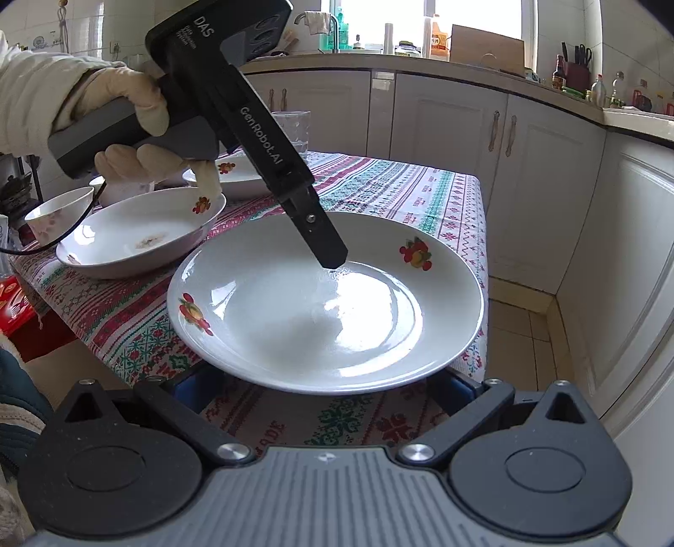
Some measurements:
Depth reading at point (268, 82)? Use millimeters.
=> 1033 millimeters
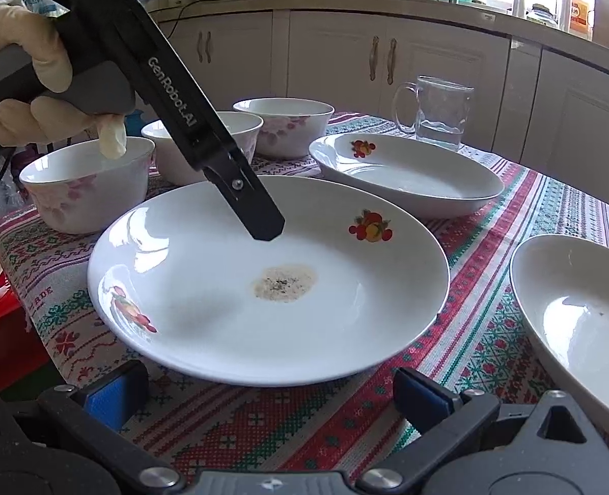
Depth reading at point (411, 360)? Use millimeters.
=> 168 millimeters
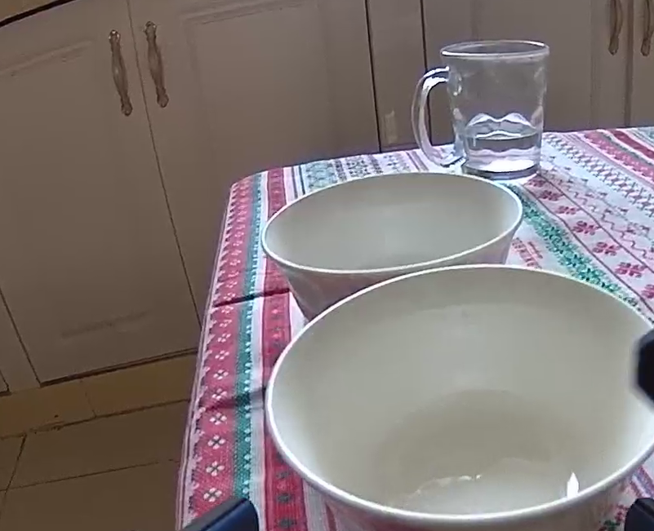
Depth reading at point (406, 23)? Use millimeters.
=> 937 millimeters
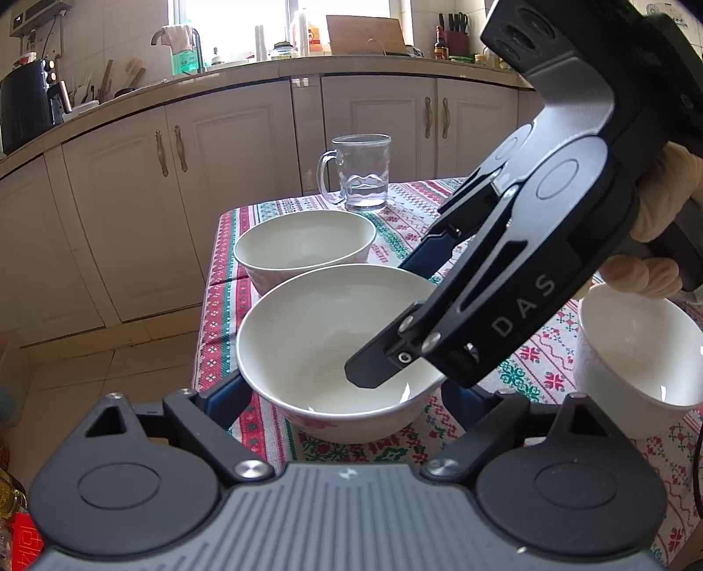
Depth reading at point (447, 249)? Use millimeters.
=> 182 millimeters
